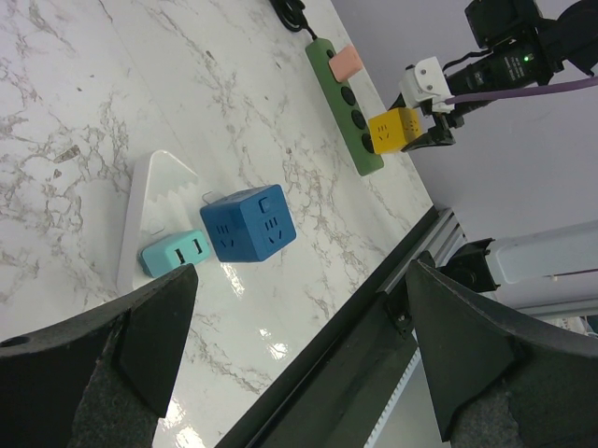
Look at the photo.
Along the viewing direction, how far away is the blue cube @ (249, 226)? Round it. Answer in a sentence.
The distance between the lens and the blue cube @ (249, 226) is 0.32 m.
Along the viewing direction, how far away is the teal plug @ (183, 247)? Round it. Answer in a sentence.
The distance between the lens and the teal plug @ (183, 247) is 0.29 m.
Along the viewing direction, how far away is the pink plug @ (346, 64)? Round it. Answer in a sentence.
The distance between the lens and the pink plug @ (346, 64) is 0.60 m.
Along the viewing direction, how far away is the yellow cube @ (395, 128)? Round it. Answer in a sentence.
The distance between the lens and the yellow cube @ (395, 128) is 0.57 m.
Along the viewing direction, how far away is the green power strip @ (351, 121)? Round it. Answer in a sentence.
The distance between the lens and the green power strip @ (351, 121) is 0.62 m.
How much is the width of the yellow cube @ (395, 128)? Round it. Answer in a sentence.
To fit around the yellow cube @ (395, 128), the fingers should spread 0.08 m.
